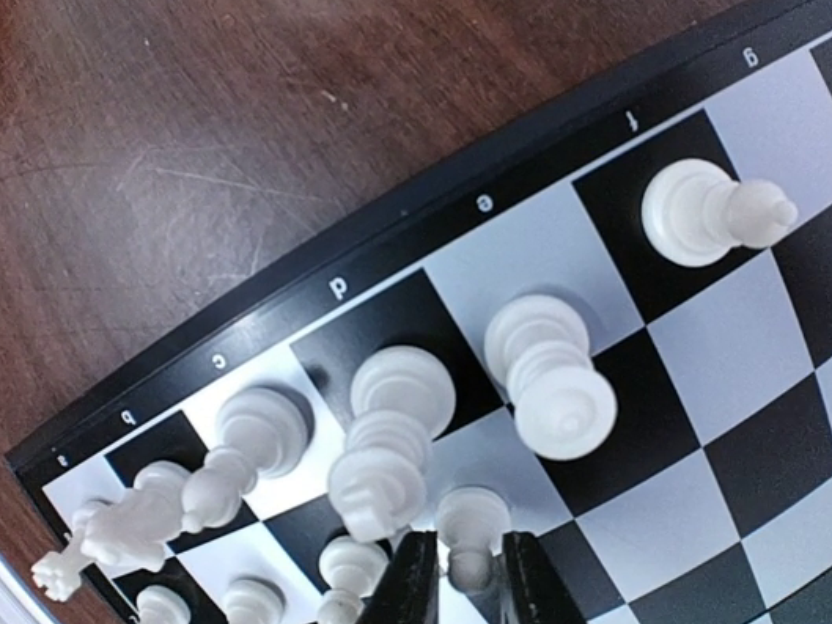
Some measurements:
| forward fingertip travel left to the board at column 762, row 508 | 0.011 meters |
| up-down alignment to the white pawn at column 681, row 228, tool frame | up by 0.058 meters |
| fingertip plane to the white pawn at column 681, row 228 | 0.022 meters |
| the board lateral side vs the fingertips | right |
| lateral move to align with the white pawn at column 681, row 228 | right by 0.037 meters |
